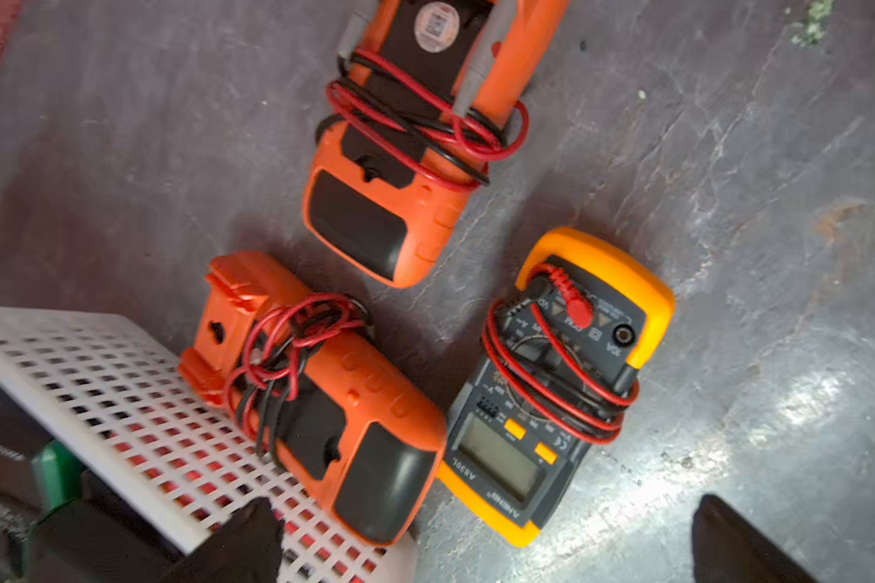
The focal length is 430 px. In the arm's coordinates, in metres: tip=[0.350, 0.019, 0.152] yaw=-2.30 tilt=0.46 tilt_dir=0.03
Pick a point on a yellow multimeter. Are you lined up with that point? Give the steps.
Yellow multimeter: at (546, 393)
Spot straight below the gripper: (550, 378)
Error right in the image: about -0.001 m
Error up in the image: about -0.005 m
Image right, in the arm's axes = (cos(yaw), sin(yaw)) = (cos(-2.30), sin(-2.30)) = (-0.666, -0.746)
Image up, in the arm's axes = (-sin(yaw), cos(yaw)) = (0.746, -0.666)
Move = error right * image right + error up * image up = -0.001 * (-0.666, -0.746) + (-0.005) * (0.746, -0.666) = (-0.003, 0.004) m
New position = tip + move = (0.350, 0.019) + (-0.003, 0.004) = (0.347, 0.023) m
Length of the move = sqrt((-0.003)^2 + 0.004^2) = 0.005 m
Lined up (within 0.02 m)? 0.005 < 0.02, so yes
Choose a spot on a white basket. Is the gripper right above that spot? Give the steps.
White basket: at (90, 374)
Spot straight below the gripper: (550, 378)
Error right in the image: about -0.242 m
Error up in the image: about -0.015 m
Image right, in the arm's axes = (cos(yaw), sin(yaw)) = (cos(-2.30), sin(-2.30)) = (-0.666, -0.746)
Image up, in the arm's axes = (-sin(yaw), cos(yaw)) = (0.746, -0.666)
Move = error right * image right + error up * image up = -0.242 * (-0.666, -0.746) + (-0.015) * (0.746, -0.666) = (0.150, 0.191) m
New position = tip + move = (0.350, 0.019) + (0.150, 0.191) = (0.500, 0.210) m
Length of the move = sqrt(0.150^2 + 0.191^2) = 0.243 m
Lined up (within 0.02 m)? 0.243 >= 0.02, so no
